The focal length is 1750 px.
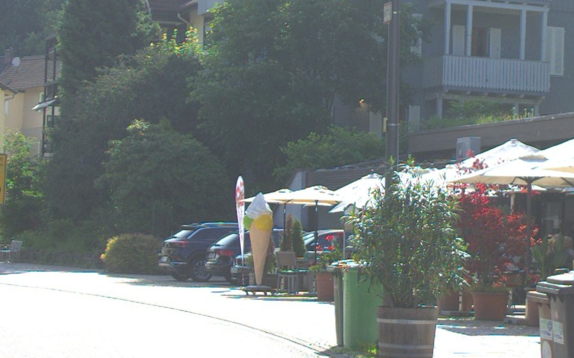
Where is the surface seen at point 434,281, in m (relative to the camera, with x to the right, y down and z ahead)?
(1.42, 0.99, 16.76)

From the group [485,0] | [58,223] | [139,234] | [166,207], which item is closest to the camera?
[139,234]

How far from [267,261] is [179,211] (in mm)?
12459

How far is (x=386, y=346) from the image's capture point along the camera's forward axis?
58.9 feet

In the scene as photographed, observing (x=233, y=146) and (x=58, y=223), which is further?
(x=58, y=223)

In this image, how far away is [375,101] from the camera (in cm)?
5756

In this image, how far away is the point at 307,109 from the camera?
5626 centimetres

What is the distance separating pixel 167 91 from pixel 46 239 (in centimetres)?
891

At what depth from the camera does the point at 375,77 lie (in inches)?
2219

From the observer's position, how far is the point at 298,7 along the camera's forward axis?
186 feet

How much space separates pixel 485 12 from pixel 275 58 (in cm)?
875

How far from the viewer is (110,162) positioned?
61266 mm

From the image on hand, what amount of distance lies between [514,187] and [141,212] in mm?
31540

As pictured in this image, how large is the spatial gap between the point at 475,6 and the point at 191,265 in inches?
789

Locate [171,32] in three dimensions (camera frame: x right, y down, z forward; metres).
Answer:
(-4.70, -5.91, 71.12)

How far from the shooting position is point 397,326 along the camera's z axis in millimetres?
16930

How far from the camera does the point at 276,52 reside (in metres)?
57.8

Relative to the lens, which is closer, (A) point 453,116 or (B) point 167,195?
(A) point 453,116

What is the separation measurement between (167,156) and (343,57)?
21.2 feet

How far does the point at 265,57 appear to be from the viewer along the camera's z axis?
59.0m

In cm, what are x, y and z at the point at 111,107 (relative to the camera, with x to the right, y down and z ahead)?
(-610, -248, 6069)

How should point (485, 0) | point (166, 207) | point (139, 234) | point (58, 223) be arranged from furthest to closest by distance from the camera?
1. point (58, 223)
2. point (485, 0)
3. point (166, 207)
4. point (139, 234)
